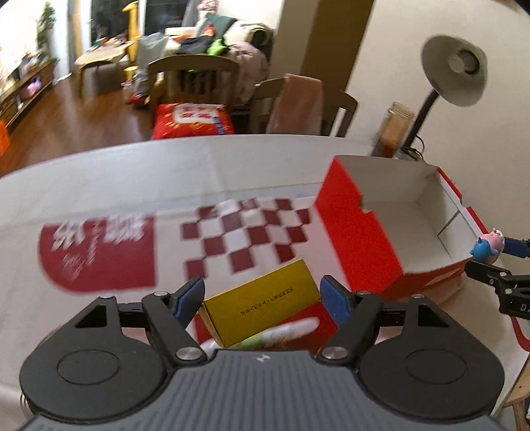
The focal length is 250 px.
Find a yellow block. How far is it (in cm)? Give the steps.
Pixel: (234, 315)
Endpoints: (249, 281), (270, 327)
Size in pixels = √((270 − 249)² + (327 − 281)²) = 51 px
Physical size ≈ 2.9 cm
Depth = focal length × physical size ÷ size in pixels = 250 × 2.9 ÷ 51 = 14.2 cm
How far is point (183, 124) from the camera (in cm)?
87.9
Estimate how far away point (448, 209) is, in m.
0.40
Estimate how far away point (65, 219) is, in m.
0.31
